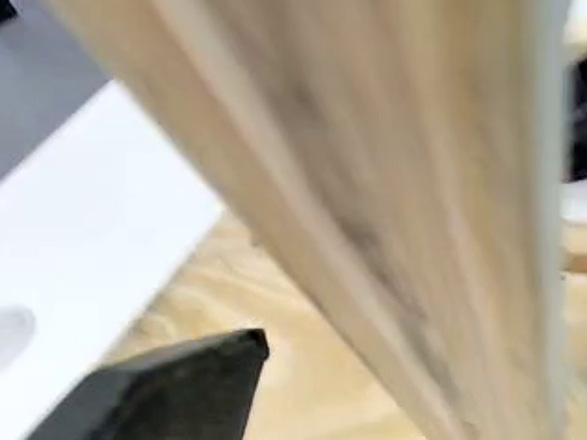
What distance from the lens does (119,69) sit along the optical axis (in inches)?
2.94

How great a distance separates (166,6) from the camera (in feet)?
0.21

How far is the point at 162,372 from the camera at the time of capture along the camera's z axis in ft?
0.25

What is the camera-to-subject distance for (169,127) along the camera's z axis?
7.9 cm

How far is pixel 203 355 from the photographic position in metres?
0.08
